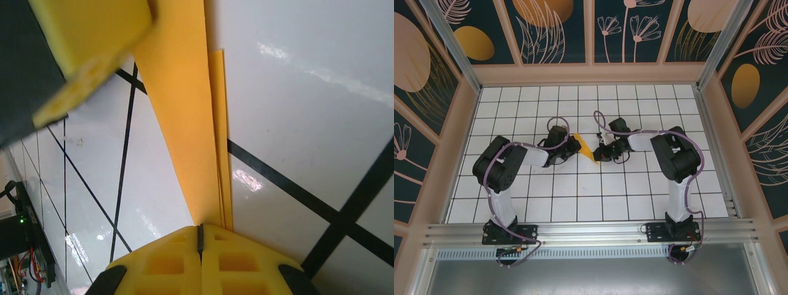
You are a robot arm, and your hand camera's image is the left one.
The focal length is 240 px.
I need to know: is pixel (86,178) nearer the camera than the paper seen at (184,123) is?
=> no
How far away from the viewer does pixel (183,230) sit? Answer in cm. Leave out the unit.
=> 8.5
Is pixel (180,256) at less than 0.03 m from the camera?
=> no
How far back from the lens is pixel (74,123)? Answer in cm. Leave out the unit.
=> 18.6
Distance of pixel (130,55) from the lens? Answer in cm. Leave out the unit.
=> 11.3
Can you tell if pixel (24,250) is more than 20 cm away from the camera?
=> yes
